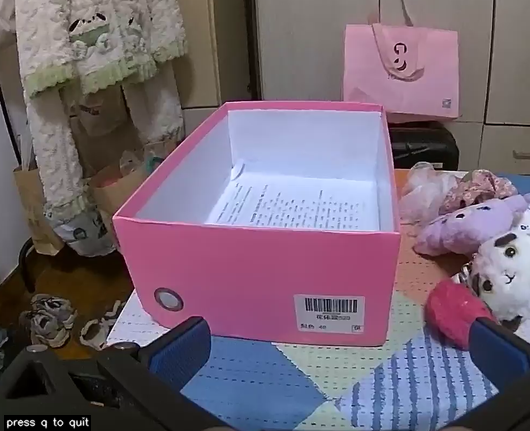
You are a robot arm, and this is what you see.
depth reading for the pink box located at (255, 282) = 28 cm
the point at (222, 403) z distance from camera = 27 cm
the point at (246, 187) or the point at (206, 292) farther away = the point at (246, 187)
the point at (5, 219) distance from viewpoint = 133 cm
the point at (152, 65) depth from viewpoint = 111 cm
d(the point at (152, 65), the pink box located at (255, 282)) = 102 cm
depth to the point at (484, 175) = 40 cm
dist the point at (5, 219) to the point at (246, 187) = 127 cm
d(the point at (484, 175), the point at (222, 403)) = 35 cm
